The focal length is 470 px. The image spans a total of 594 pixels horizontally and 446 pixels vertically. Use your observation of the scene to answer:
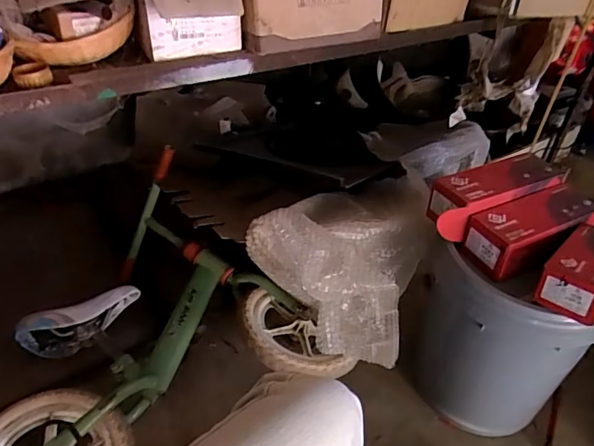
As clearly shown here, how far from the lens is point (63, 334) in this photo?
916 mm

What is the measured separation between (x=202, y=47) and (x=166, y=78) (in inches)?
4.00

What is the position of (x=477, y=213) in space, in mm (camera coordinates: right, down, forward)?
(282, -15, 723)

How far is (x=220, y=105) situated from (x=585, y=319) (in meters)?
0.928

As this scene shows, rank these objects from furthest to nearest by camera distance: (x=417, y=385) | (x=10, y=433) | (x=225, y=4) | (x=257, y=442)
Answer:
1. (x=417, y=385)
2. (x=10, y=433)
3. (x=225, y=4)
4. (x=257, y=442)

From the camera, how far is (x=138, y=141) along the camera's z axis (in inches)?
52.42

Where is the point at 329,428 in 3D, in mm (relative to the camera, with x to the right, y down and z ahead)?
(28, 177, 399)

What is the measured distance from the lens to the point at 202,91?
4.459 ft

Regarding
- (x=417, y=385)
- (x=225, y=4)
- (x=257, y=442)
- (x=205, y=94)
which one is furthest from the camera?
(x=205, y=94)

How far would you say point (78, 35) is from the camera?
71.3cm

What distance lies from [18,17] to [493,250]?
0.748 meters

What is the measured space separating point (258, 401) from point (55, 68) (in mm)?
576

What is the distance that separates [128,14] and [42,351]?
0.654m

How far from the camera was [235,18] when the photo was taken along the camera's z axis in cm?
72.8

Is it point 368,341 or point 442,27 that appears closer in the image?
point 368,341

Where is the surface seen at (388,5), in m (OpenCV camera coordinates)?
(0.172, -0.404, 0.883)

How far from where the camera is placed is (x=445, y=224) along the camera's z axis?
2.374 feet

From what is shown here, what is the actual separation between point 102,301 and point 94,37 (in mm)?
491

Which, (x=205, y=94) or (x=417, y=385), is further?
(x=205, y=94)

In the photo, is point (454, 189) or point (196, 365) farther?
point (196, 365)

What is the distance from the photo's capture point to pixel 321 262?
29.45 inches

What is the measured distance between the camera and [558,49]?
109.2 cm

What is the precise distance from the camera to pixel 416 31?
0.932m
